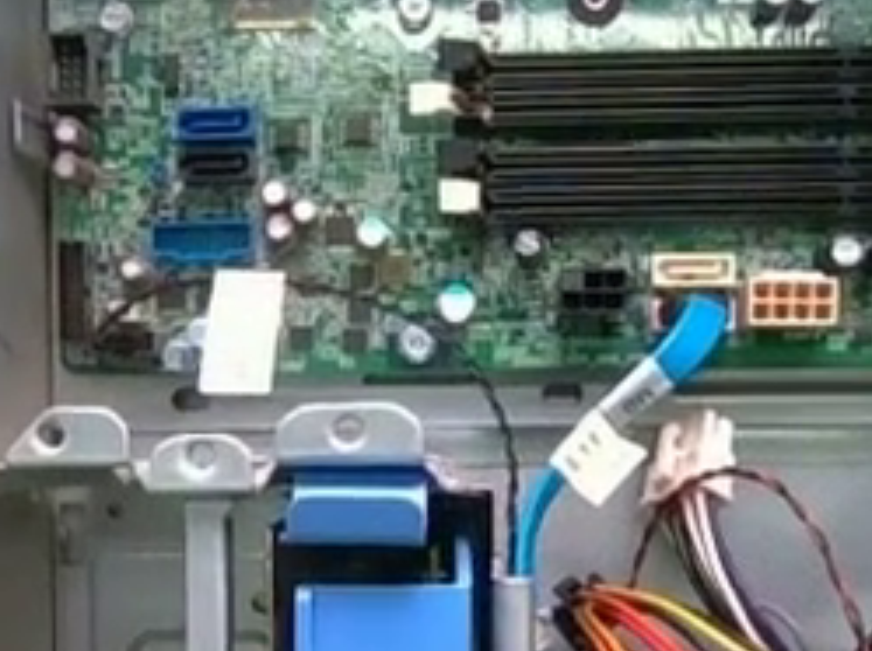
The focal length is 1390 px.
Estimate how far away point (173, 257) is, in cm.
30.2
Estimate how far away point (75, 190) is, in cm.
30.8
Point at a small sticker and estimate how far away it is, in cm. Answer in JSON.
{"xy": [250, 299], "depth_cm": 25.0}
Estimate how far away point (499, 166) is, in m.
0.30
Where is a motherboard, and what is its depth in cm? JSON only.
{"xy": [520, 1], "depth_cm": 30.1}
